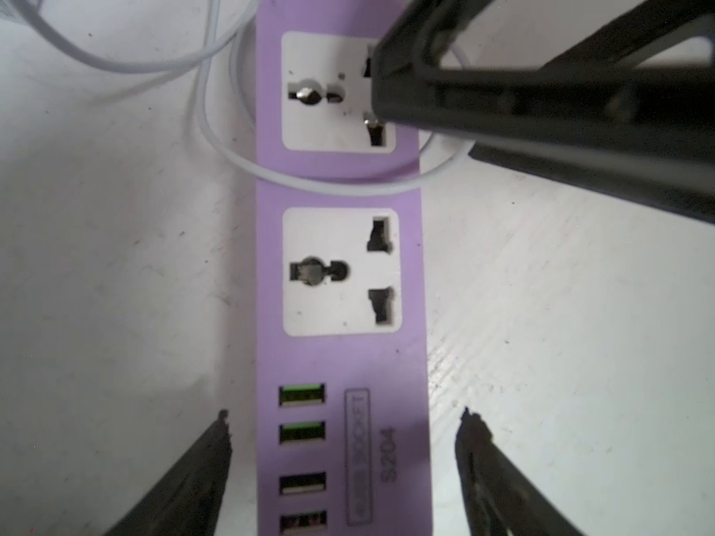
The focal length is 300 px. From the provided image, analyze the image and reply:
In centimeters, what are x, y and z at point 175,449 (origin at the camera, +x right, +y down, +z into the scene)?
(-6.4, 5.9, 10.3)

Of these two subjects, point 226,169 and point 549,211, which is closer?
point 226,169

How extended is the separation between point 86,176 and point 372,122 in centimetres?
10.4

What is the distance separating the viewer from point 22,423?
95 mm

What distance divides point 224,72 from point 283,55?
45mm

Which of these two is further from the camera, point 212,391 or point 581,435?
point 581,435

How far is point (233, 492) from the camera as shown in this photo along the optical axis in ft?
0.346

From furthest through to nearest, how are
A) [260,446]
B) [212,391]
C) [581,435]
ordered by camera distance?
[581,435] > [212,391] > [260,446]

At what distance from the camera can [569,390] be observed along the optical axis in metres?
0.132

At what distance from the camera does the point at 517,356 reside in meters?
0.129

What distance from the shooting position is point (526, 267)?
132 mm

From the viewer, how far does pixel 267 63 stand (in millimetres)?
85

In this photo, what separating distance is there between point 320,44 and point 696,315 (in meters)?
0.193

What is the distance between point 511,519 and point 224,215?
0.117m

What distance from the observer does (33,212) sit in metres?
0.099

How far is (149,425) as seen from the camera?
4.00 inches

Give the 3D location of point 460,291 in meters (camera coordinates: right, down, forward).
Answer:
(0.042, 0.009, 0.126)

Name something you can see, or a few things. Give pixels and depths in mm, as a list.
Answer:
- purple power strip (340, 357): 85 mm
- sockets (340, 272): 87 mm
